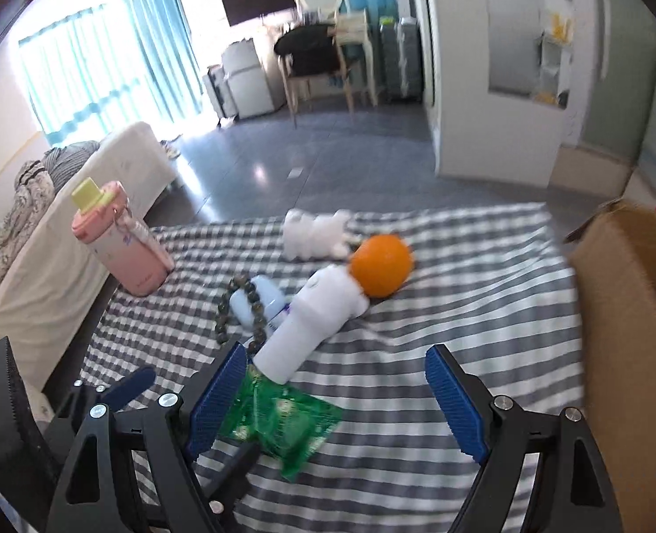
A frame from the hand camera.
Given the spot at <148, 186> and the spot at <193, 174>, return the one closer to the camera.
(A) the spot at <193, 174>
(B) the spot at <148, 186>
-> B
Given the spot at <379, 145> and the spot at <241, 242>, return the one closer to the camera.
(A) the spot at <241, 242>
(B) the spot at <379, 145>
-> A
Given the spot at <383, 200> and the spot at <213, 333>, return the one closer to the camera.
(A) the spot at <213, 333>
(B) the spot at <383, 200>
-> A
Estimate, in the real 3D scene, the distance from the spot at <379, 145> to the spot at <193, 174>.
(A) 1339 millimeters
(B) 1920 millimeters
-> A
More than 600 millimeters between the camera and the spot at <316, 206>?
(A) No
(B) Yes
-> B
